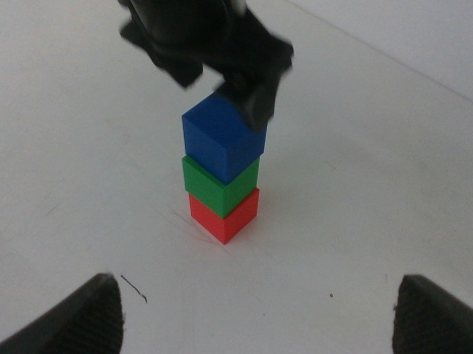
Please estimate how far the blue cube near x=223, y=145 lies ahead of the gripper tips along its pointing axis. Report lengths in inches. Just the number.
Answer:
9.5
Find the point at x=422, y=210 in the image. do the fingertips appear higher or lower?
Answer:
Lower.
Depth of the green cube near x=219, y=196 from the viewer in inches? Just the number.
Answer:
16.0
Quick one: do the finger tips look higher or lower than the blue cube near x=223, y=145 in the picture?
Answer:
Lower.
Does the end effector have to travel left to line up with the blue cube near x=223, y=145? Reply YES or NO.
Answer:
YES.
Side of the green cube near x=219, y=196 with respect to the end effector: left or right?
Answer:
left
